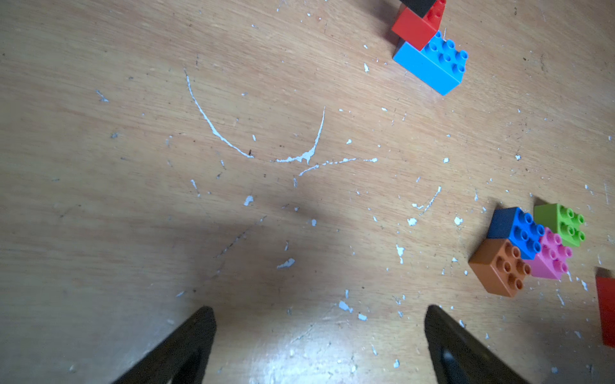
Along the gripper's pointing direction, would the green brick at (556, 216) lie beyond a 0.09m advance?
Yes
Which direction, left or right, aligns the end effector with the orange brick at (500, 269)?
Right
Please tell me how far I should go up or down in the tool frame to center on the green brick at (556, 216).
Down 0.024m
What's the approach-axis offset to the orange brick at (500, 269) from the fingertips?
0.064m
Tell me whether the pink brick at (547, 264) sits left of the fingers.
No
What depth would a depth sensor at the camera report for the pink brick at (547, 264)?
0.190m
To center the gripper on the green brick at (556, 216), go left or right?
Right
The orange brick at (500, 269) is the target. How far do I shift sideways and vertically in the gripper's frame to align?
Right 0.147m; down 0.039m
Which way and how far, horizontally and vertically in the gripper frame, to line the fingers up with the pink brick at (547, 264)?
Right 0.207m; down 0.050m
